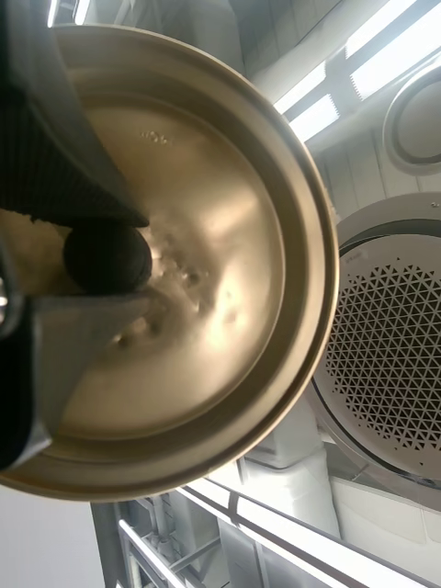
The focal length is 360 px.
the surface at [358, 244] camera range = 1170 millimetres
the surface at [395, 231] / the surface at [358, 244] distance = 125 millimetres
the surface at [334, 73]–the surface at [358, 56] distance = 88 millimetres
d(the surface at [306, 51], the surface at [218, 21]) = 1013 millimetres
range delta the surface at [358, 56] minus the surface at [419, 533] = -461 millimetres
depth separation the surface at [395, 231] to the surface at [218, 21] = 1118 millimetres
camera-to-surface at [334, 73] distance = 1173 millimetres
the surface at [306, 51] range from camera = 1531 millimetres
